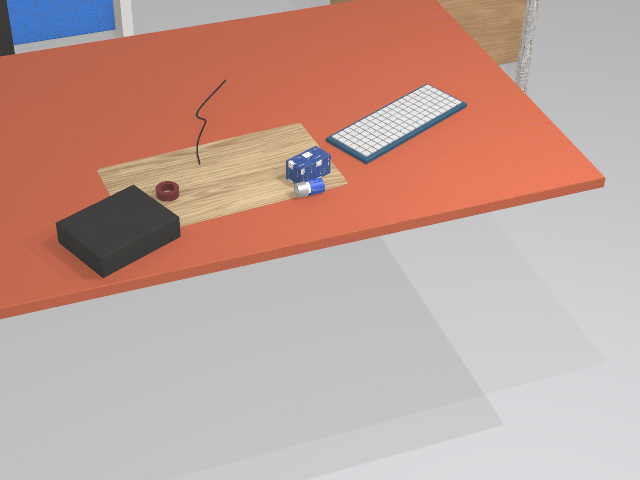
Can you tell me whether the box located at <118, 230> or the keyboard located at <395, 123> is closer to the camera? Answer: box
Depth check: is pixel <16, 201> in front of pixel <114, 365> from the camera's point of view? (yes/no) Answer: Yes.
Compare pixel <336, 137> with pixel <551, 43>: which one is closer to the camera? Answer: pixel <336, 137>
From pixel <551, 43>, how far is the keyboard located at <395, 123>? (Unit: centimetres) Just the number. Answer: 247
What's the camera's distance to pixel <138, 244>? (Unit: centimetres) Just the number. Answer: 241
what is distance of pixel <62, 292> to the camera
(Unit: centimetres) Just the number. Answer: 234
For this image, is pixel <161, 242> less than 120 cm away from the camera? (yes/no) Answer: No.
